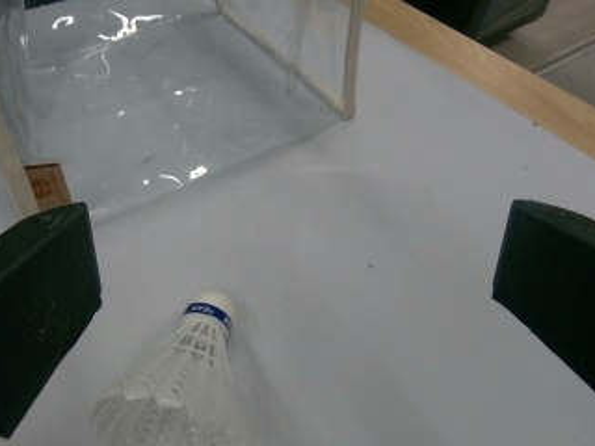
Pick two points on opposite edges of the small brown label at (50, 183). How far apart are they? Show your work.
Actual size ≈ 1.8 cm
Edges: (33, 189), (65, 179)
Size in pixels = √((65 − 33)² + (189 − 179)²) = 34 px
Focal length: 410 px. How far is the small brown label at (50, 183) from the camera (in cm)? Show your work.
Depth = focal length × actual size ÷ size in pixels = 410 × 1.8 ÷ 34 = 21.7 cm
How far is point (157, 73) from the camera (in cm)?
35.3
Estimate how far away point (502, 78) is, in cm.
39.1
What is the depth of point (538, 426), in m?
0.20
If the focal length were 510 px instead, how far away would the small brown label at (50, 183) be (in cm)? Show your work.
Depth = focal length × actual size ÷ size in pixels = 510 × 1.8 ÷ 34 = 27.0 cm
